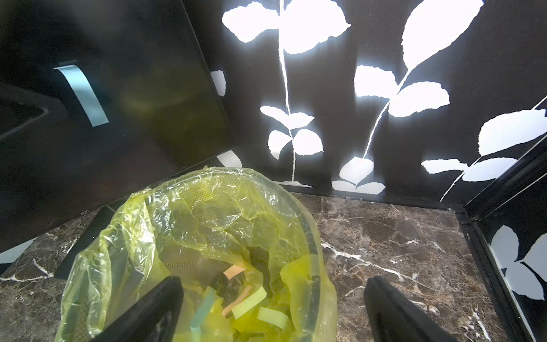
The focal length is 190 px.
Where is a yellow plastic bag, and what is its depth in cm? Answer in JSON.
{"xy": [217, 219], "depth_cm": 31.4}
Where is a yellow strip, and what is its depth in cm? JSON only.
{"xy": [255, 298], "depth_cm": 35.6}
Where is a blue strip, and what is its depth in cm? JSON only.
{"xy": [80, 86], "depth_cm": 24.1}
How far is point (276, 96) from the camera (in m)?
0.405
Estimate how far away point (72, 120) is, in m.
0.258
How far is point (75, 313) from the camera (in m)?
0.171
